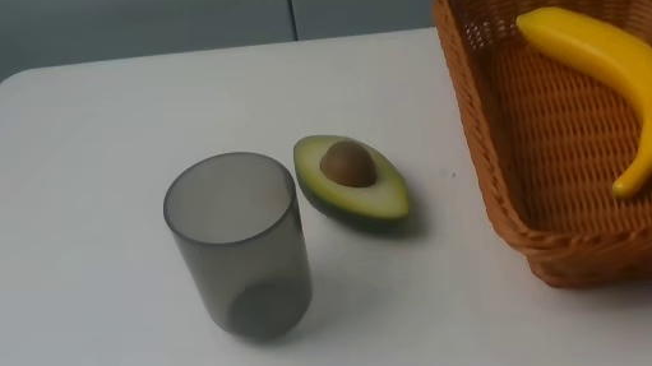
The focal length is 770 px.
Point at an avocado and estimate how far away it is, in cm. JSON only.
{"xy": [352, 181], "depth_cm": 50.9}
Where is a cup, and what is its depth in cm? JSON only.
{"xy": [243, 245], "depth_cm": 39.5}
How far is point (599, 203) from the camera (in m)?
0.523
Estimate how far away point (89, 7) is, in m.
0.705
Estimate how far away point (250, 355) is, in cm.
46.6
